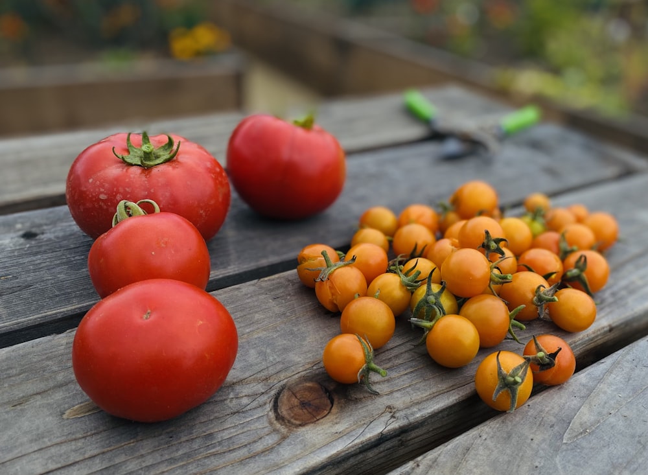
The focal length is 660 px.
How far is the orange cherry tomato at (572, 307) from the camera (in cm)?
35.2
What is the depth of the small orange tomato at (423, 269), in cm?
35.1
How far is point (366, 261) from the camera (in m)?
0.362
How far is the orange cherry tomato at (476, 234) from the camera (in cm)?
36.1
